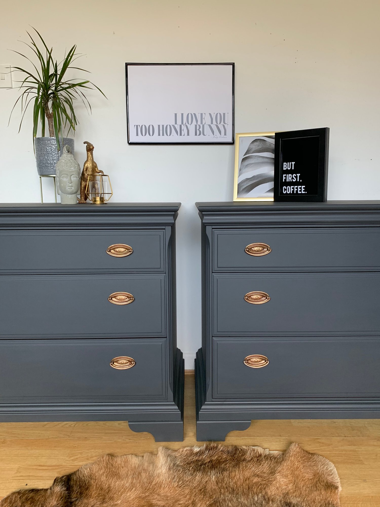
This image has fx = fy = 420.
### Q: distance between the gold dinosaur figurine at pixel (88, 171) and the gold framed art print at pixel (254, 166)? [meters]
about 0.64 m

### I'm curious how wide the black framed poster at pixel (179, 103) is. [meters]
about 0.42 m

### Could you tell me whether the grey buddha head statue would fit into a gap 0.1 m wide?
yes

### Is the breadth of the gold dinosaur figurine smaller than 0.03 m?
no

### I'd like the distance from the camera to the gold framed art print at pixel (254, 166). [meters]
about 1.67 m

